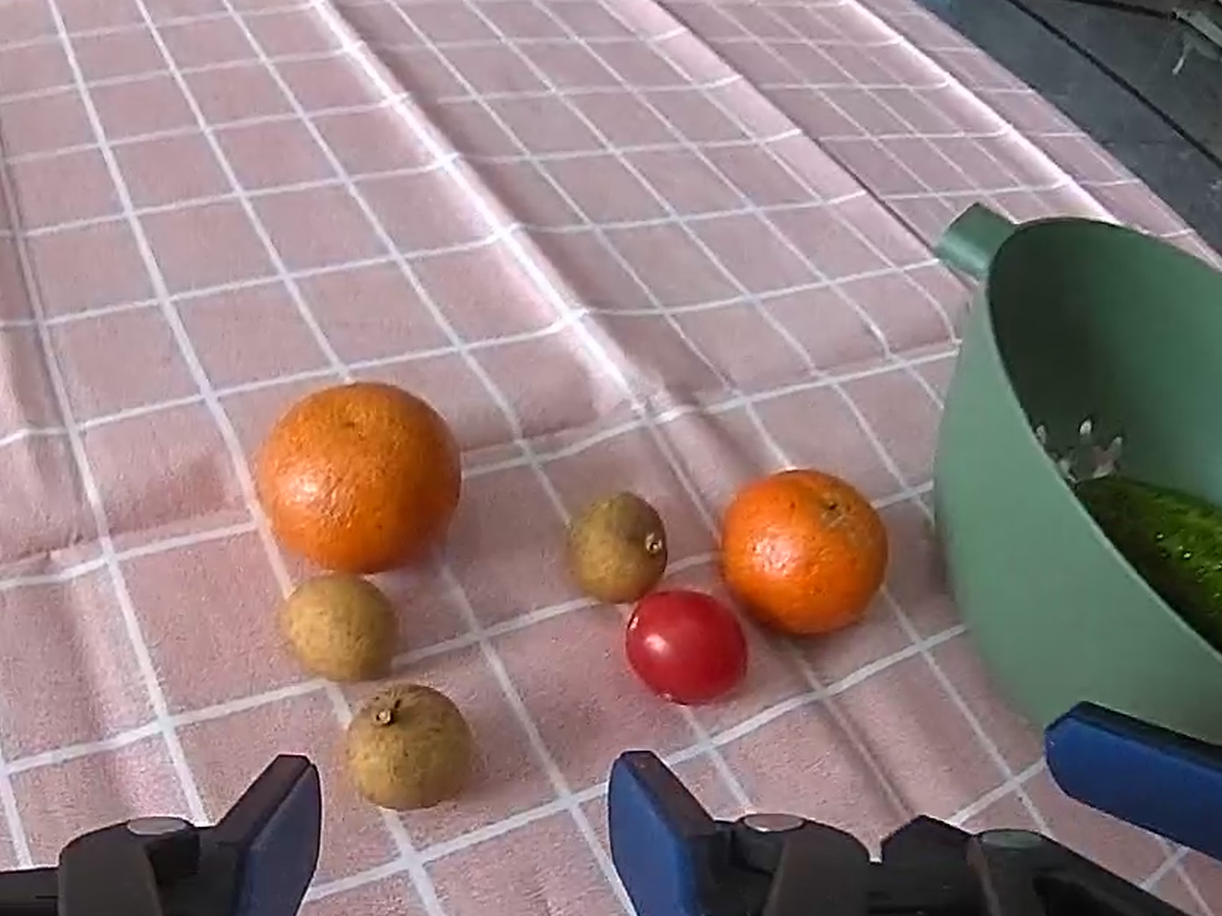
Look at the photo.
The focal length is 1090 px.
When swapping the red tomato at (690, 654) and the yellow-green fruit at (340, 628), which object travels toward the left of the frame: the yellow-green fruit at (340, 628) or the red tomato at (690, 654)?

the red tomato

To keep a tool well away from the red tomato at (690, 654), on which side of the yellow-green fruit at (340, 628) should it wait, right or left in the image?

left

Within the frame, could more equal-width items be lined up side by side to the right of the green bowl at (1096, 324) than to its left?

no

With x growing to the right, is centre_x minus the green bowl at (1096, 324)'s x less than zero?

yes

